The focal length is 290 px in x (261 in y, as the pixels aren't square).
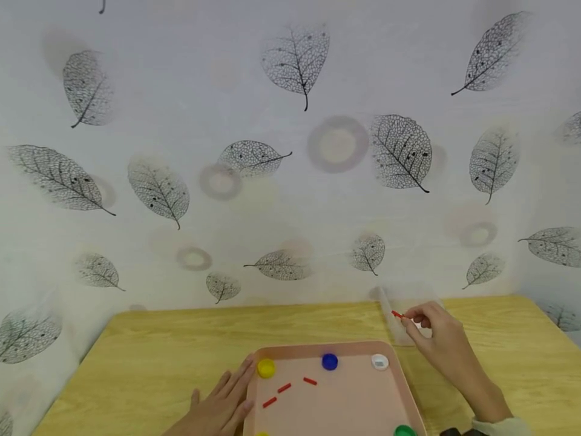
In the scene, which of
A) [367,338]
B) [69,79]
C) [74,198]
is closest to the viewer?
[69,79]

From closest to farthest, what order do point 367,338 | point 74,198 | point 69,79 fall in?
point 69,79, point 74,198, point 367,338

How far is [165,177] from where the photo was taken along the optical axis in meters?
0.486

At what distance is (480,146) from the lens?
478 millimetres

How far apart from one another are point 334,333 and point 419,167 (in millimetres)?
409

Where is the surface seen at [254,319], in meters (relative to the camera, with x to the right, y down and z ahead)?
(-0.083, 0.262, 0.663)

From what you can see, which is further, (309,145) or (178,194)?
(178,194)

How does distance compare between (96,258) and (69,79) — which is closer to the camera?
(69,79)

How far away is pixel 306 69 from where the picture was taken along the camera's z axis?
400 mm

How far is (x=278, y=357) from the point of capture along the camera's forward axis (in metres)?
0.555

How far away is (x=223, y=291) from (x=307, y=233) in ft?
0.860

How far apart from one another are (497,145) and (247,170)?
1.388ft

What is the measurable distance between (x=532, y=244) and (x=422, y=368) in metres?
0.376

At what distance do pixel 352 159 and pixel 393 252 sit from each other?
25.7 centimetres

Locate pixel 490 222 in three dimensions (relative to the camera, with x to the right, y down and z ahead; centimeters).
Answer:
(39.1, 0.9, 56.1)

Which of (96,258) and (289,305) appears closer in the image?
(96,258)

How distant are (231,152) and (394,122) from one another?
26.3cm

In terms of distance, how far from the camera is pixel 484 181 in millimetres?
513

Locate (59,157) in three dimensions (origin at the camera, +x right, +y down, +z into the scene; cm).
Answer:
(-39.0, -11.3, 48.3)

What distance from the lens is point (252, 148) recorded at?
459 millimetres

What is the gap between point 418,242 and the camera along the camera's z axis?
1.936ft

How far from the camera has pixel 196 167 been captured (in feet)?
1.557

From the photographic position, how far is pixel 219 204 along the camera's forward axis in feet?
1.674
